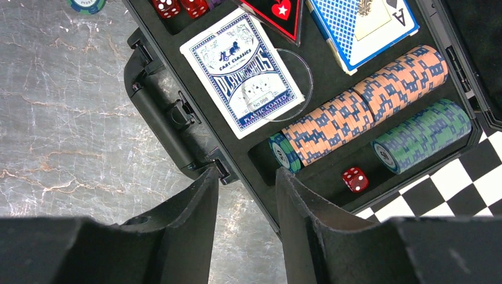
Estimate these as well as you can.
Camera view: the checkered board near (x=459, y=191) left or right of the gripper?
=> right
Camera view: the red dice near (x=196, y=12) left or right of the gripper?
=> left
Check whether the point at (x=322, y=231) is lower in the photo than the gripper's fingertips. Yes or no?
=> yes
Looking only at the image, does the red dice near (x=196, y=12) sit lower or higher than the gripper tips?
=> higher
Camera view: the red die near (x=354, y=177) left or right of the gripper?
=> right
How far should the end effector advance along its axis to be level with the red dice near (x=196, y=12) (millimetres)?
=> 143
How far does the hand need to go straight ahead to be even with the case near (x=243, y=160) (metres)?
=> 0.052
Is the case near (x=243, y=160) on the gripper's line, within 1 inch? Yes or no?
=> no
